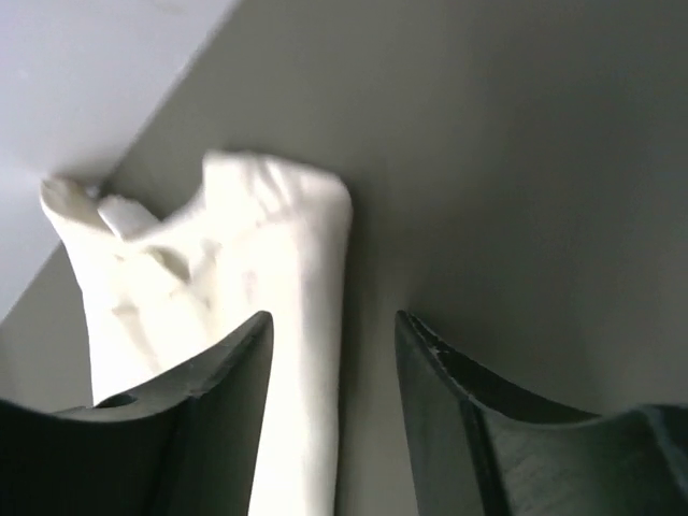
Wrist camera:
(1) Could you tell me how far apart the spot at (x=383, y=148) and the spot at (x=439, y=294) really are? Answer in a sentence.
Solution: The actual distance between the spot at (x=383, y=148) and the spot at (x=439, y=294) is close to 0.054 metres.
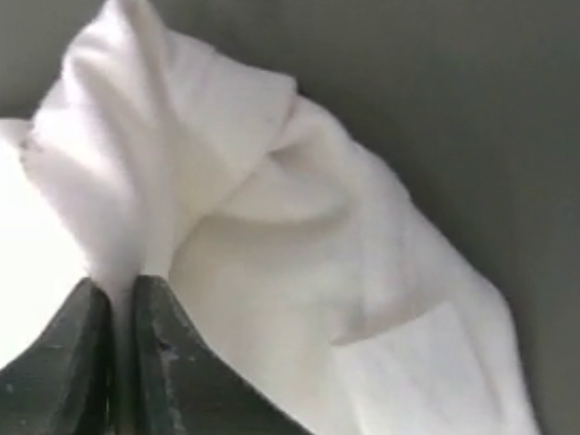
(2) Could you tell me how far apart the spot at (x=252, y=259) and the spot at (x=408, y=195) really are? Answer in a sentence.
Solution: The actual distance between the spot at (x=252, y=259) and the spot at (x=408, y=195) is close to 0.035 metres.
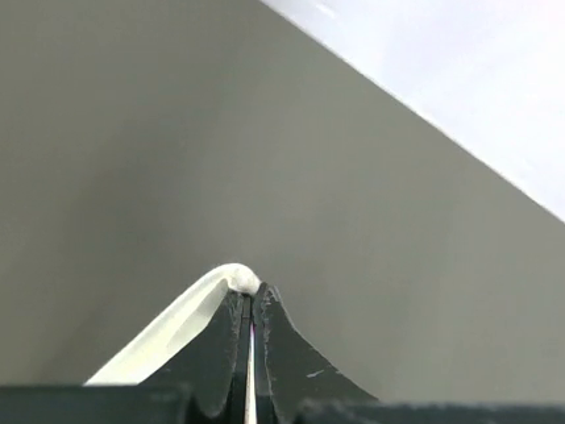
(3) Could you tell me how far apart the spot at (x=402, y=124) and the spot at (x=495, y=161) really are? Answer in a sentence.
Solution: The actual distance between the spot at (x=402, y=124) and the spot at (x=495, y=161) is close to 0.063 metres.
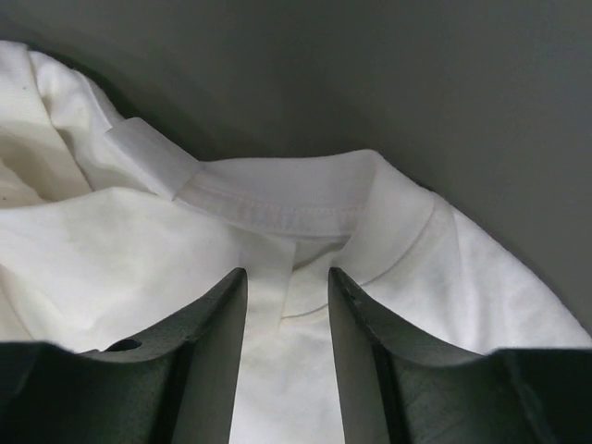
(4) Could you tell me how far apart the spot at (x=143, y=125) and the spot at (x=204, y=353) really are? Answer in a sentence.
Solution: The actual distance between the spot at (x=143, y=125) and the spot at (x=204, y=353) is close to 0.089 metres.
